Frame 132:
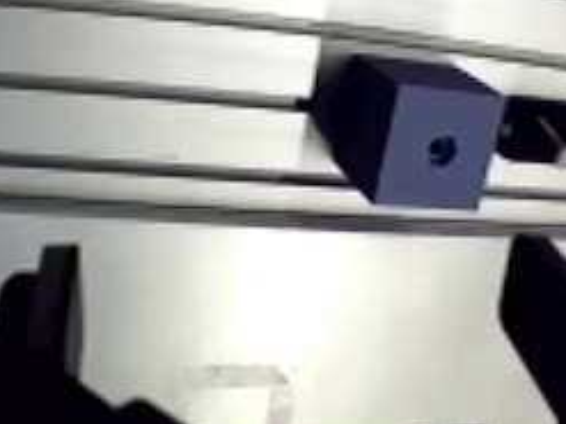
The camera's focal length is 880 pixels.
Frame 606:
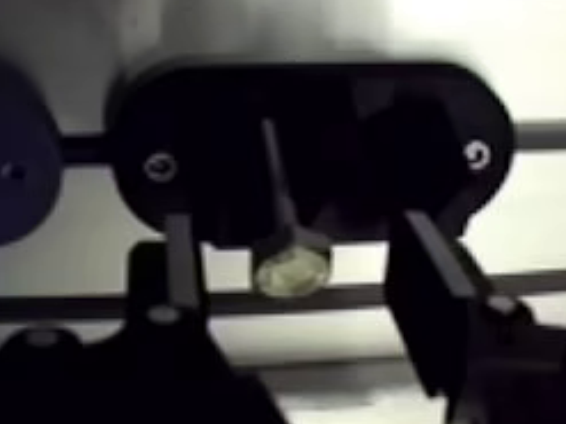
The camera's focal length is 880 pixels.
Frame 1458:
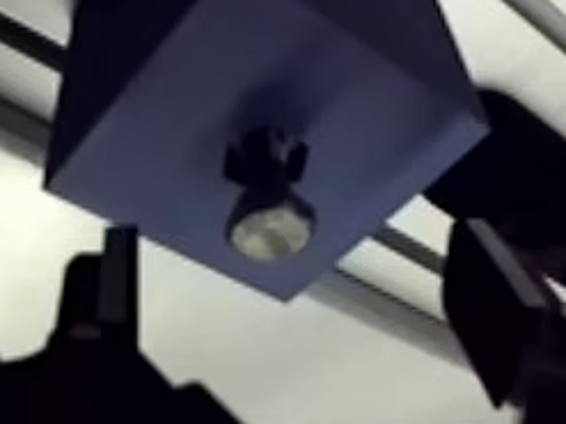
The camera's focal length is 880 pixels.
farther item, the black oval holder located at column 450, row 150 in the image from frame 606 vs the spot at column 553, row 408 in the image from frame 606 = the black oval holder located at column 450, row 150 in the image from frame 606
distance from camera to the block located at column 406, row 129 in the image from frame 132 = 50.6 cm
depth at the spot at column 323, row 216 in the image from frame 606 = 20.1 cm
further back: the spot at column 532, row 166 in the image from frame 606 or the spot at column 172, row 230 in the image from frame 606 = the spot at column 532, row 166 in the image from frame 606
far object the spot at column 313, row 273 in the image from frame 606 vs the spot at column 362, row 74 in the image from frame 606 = the spot at column 362, row 74 in the image from frame 606
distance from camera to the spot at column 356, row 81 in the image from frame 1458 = 18.5 cm
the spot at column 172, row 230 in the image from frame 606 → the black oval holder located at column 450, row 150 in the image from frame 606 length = 7.0 cm
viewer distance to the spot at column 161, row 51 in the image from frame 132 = 51.7 cm
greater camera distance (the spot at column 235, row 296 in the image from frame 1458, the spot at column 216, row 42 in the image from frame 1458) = the spot at column 235, row 296 in the image from frame 1458
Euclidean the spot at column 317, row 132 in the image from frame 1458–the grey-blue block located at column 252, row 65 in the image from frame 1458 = 2.3 cm
